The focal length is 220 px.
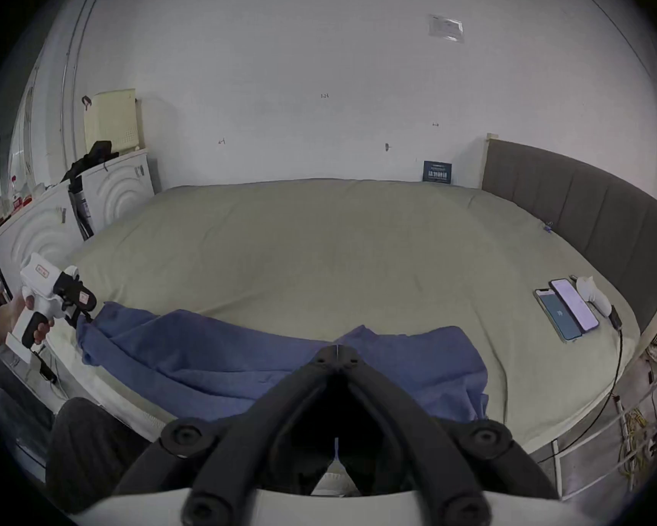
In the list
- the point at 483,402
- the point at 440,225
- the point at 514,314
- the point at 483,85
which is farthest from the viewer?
the point at 483,85

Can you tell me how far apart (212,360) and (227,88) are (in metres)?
1.39

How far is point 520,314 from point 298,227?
56.4 cm

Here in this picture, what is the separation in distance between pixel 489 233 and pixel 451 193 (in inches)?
17.34

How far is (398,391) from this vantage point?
6.8 centimetres

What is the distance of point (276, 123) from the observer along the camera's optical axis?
3.366 feet

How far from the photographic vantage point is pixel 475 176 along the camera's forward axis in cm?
105.8

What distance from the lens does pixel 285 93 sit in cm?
92.7

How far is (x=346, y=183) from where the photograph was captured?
1007mm

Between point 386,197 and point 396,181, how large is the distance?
33.6 cm

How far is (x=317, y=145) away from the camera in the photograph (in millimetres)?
1084

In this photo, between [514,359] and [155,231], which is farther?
[155,231]

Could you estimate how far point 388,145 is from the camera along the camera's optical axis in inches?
41.20

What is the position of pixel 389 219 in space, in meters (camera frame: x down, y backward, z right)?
(-0.131, -0.622, 0.183)

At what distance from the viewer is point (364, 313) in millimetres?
332

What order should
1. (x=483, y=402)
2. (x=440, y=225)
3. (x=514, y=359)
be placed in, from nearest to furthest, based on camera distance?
(x=483, y=402) < (x=514, y=359) < (x=440, y=225)

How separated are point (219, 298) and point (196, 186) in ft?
3.77

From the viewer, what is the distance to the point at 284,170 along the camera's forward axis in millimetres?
1174

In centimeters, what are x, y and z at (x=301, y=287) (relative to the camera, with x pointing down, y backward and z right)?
(4.3, -38.8, -5.0)

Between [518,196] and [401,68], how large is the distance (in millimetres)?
874

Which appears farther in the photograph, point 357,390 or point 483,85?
point 483,85

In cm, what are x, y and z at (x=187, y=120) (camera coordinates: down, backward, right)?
(-90.3, -101.6, -93.6)

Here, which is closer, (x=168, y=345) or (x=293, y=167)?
(x=168, y=345)
